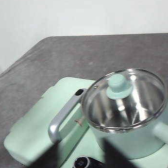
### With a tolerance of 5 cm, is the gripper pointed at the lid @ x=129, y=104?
no

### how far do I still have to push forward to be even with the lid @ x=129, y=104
24.2 cm

